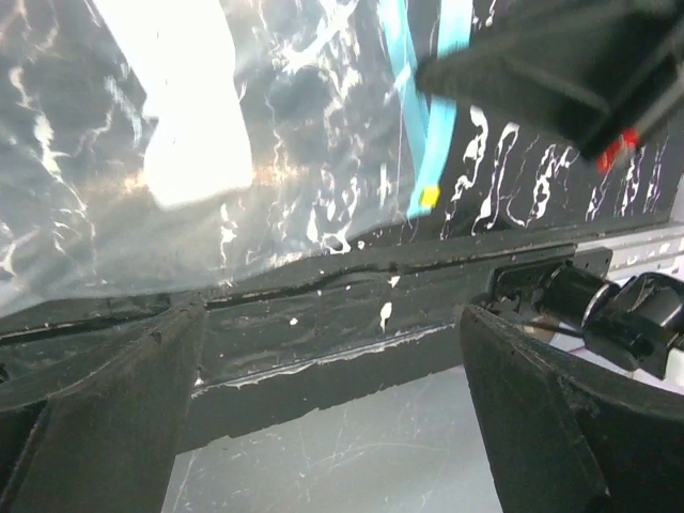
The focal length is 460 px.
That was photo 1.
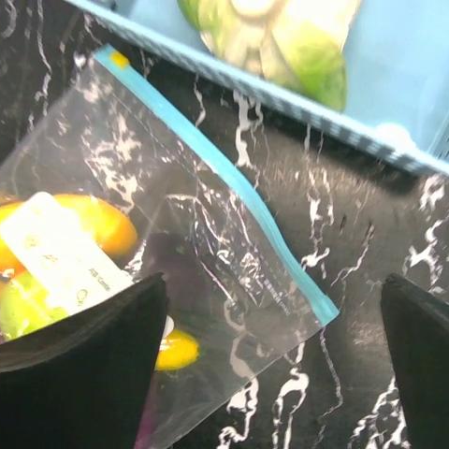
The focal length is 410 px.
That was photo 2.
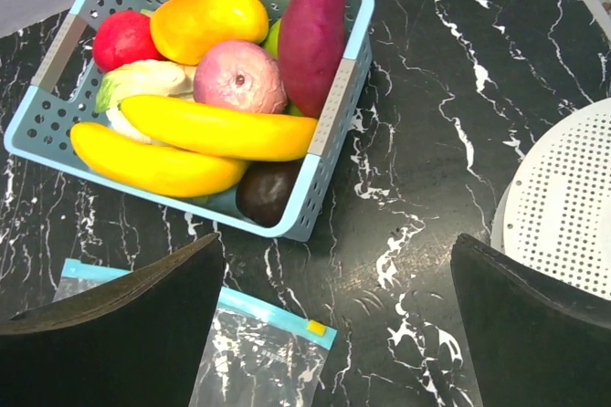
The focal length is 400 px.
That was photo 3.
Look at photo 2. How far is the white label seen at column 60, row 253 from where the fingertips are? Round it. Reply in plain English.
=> roughly 17 centimetres
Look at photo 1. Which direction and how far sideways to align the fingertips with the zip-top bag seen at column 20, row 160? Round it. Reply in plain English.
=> Looks like 16 centimetres left.
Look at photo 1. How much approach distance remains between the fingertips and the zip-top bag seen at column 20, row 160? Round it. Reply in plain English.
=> Close to 11 centimetres.
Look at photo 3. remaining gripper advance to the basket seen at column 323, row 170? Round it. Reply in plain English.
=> Approximately 13 centimetres.
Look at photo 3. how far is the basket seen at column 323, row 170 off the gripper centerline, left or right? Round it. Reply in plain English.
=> 1 centimetre left.
